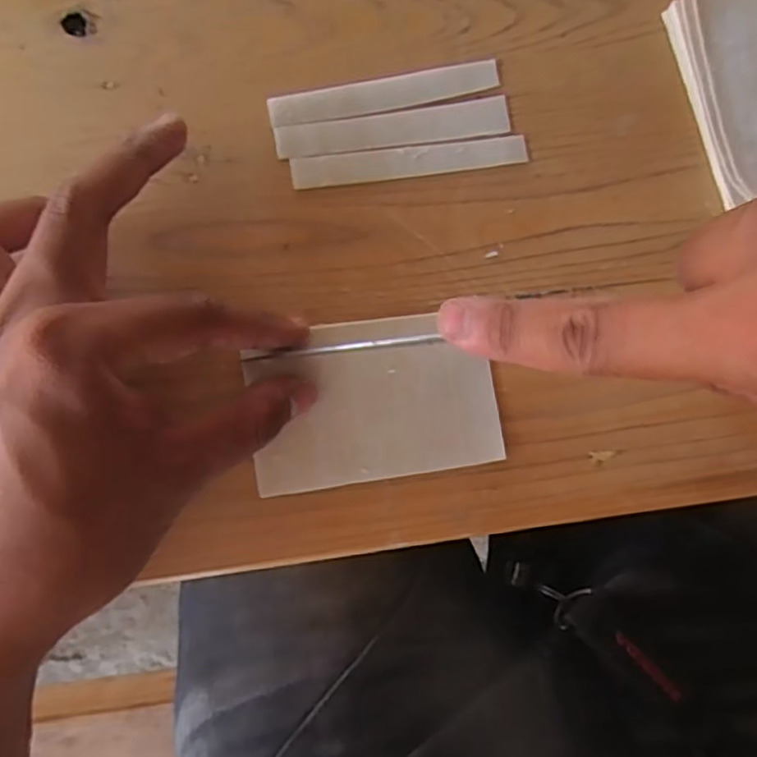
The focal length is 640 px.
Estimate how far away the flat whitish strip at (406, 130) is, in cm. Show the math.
Edges: (276, 148), (507, 114)
Physical size ≈ 9.7 cm
Size in pixels = √((507 − 276)² + (148 − 114)²) = 233 px
Depth = focal length × physical size ÷ size in pixels = 640 × 9.7 ÷ 233 = 26.6 cm
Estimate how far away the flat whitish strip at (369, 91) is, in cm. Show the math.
Edges: (268, 116), (499, 74)
Physical size ≈ 9.8 cm
Size in pixels = √((499 − 268)² + (116 − 74)²) = 235 px
Depth = focal length × physical size ÷ size in pixels = 640 × 9.8 ÷ 235 = 26.7 cm
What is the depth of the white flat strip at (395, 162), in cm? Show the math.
Edges: (291, 175), (527, 150)
Physical size ≈ 9.8 cm
Size in pixels = √((527 − 291)² + (175 − 150)²) = 237 px
Depth = focal length × physical size ÷ size in pixels = 640 × 9.8 ÷ 237 = 26.5 cm
